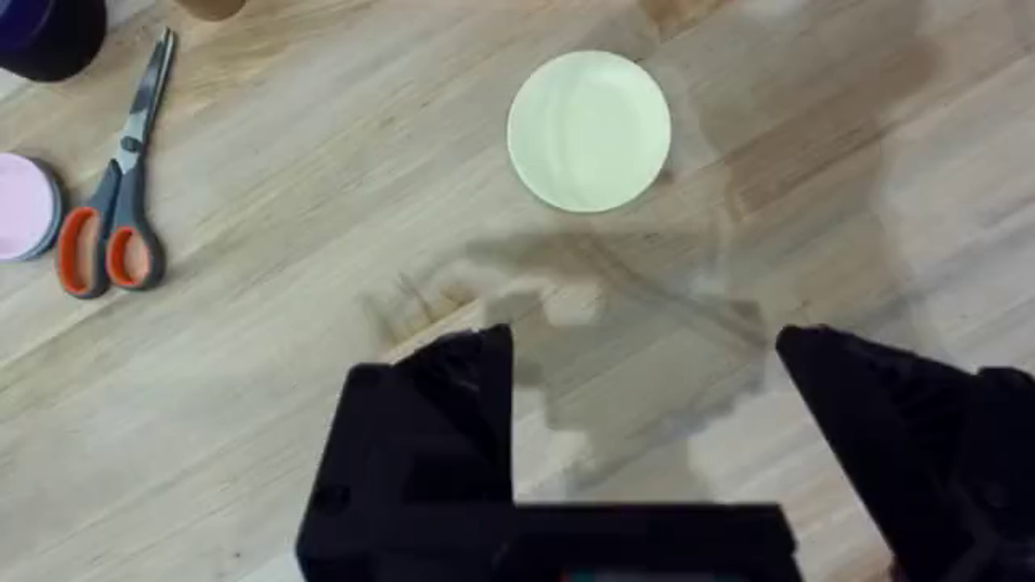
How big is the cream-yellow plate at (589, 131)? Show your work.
Actual size ≈ 11.6 cm
Edge pixels: (506, 131), (671, 131)
Apparent size = 671 - 506 = 165 px
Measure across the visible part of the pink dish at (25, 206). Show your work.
Actual size ≈ 7.3 cm
Edge pixels: (34, 159), (34, 257)
Apparent size = 257 - 159 = 98 px
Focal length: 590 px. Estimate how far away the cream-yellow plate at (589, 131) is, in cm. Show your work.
Depth = focal length · actual size / apparent size = 590 · 11.6 / 165 = 41.5 cm
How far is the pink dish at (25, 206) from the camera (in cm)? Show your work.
Depth = focal length · actual size / apparent size = 590 · 7.3 / 98 = 43.9 cm
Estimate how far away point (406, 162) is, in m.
0.432
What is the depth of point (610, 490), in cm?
42.0
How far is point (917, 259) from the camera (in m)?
0.408
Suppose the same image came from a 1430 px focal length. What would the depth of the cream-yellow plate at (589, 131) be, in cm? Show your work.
Depth = focal length · actual size / apparent size = 1430 · 11.6 / 165 = 100.5 cm
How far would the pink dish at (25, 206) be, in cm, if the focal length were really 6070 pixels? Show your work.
Depth = focal length · actual size / apparent size = 6070 · 7.3 / 98 = 452.2 cm
